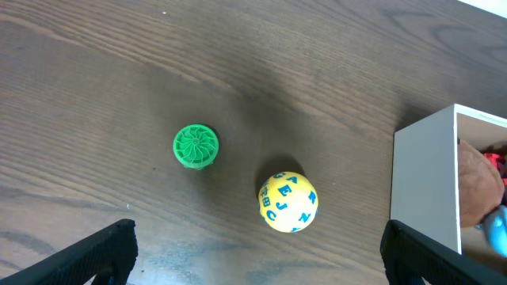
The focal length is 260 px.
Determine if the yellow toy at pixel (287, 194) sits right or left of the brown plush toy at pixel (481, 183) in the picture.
left

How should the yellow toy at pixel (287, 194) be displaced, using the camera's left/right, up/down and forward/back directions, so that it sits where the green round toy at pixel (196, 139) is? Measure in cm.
left 10.2, up 5.6, forward 3.9

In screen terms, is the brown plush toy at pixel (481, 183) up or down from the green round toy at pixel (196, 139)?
down

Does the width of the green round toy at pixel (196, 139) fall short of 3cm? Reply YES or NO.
NO

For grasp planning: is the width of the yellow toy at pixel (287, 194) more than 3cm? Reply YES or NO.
YES

